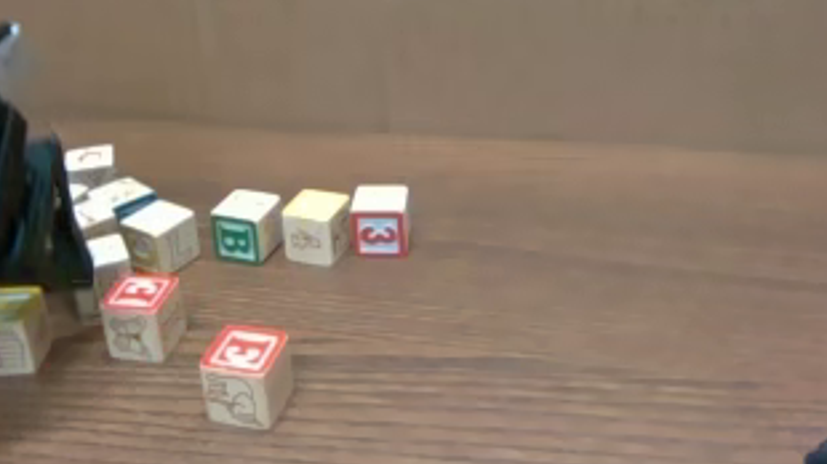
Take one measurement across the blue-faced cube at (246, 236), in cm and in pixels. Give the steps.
True size ≈ 4.1 cm
Edges: (244, 190), (248, 262)
Size in the image = √((248 − 244)² + (262 − 190)²) = 72 px
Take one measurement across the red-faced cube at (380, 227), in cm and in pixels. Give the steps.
True size ≈ 3.9 cm
Edges: (380, 185), (380, 254)
Size in the image = 254 − 185 = 69 px
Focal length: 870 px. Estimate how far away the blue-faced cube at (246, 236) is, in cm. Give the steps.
Distance from the camera = focal length × true size / size in the image = 870 × 4.1 / 72 = 49.5 cm
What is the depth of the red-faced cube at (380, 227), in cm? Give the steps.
Distance from the camera = focal length × true size / size in the image = 870 × 3.9 / 69 = 49.2 cm
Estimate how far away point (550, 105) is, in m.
0.614
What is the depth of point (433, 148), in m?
0.627
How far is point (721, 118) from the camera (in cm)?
58.8
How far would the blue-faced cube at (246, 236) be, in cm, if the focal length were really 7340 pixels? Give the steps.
Distance from the camera = focal length × true size / size in the image = 7340 × 4.1 / 72 = 418.0 cm
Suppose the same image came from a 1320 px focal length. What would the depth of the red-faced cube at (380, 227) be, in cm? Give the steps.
Distance from the camera = focal length × true size / size in the image = 1320 × 3.9 / 69 = 74.6 cm
